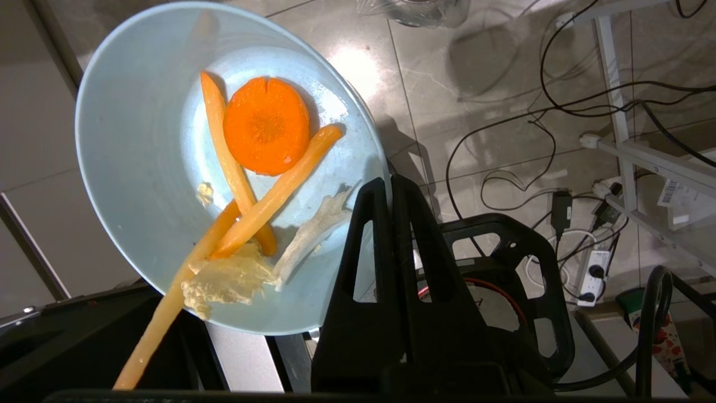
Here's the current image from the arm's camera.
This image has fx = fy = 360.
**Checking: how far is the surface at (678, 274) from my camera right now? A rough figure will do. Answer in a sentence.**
Looking through the camera, the surface at (678, 274) is about 1164mm away.

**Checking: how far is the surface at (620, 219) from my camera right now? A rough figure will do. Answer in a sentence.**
Looking through the camera, the surface at (620, 219) is about 1108mm away.

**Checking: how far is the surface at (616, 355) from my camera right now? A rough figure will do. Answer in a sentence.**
Looking through the camera, the surface at (616, 355) is about 1056mm away.

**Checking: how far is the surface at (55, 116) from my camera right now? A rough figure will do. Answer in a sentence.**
Looking through the camera, the surface at (55, 116) is about 1006mm away.

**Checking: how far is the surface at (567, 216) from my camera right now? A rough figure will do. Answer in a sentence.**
Looking through the camera, the surface at (567, 216) is about 1101mm away.

